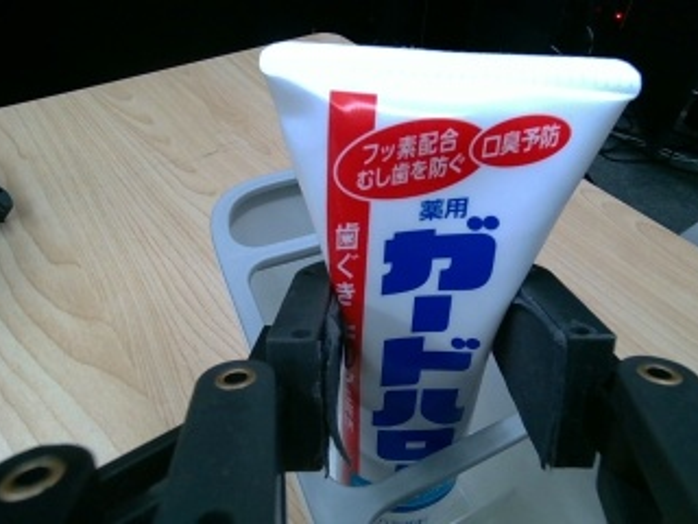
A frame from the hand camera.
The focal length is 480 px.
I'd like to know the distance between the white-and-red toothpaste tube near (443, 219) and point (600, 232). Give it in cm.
31 cm
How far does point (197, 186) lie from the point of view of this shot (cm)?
35 cm
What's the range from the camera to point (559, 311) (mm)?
77 mm
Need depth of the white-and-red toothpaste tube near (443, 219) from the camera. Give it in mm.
72 mm
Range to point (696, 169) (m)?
1.66 m
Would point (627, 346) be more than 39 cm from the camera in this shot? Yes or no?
no
